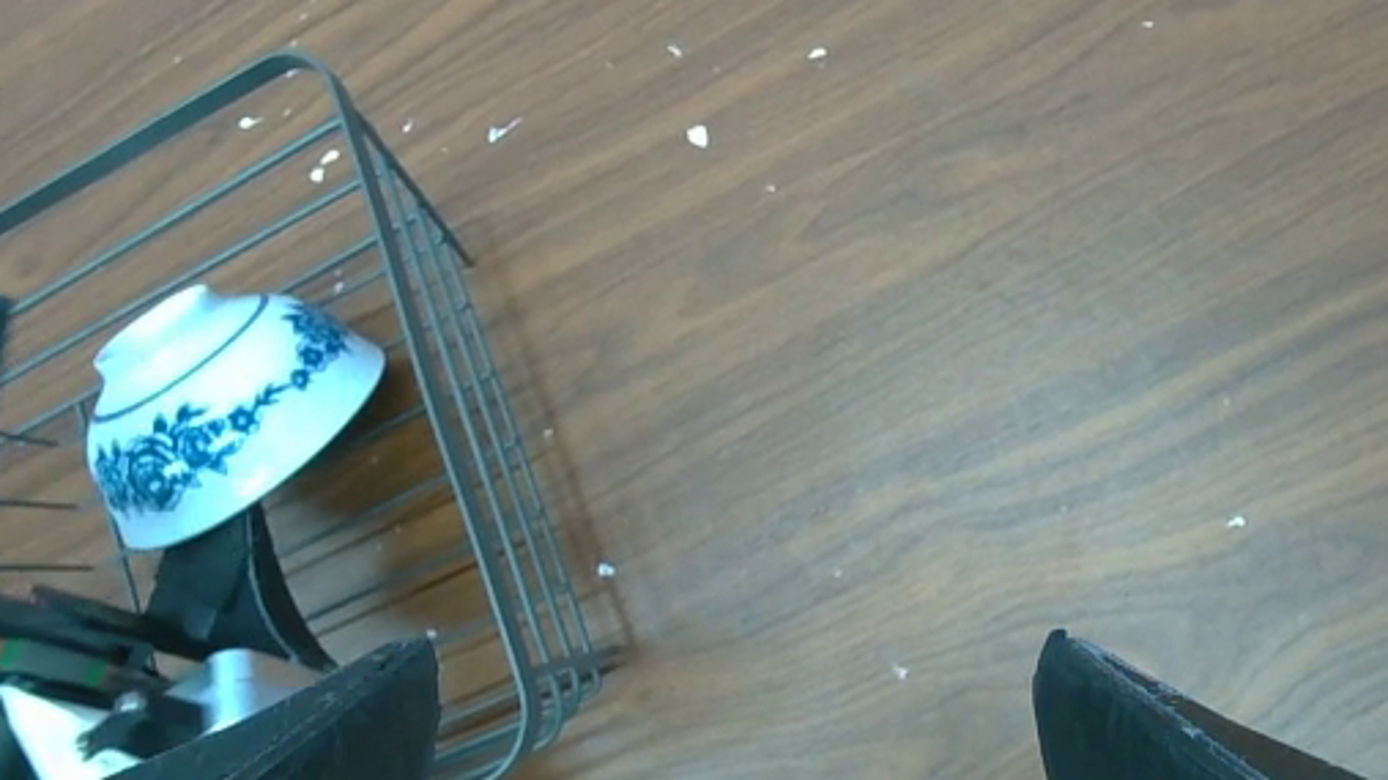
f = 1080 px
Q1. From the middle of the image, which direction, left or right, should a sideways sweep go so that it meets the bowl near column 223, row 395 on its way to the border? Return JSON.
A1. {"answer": "left"}

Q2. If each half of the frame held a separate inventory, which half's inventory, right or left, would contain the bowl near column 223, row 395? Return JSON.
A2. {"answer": "left"}

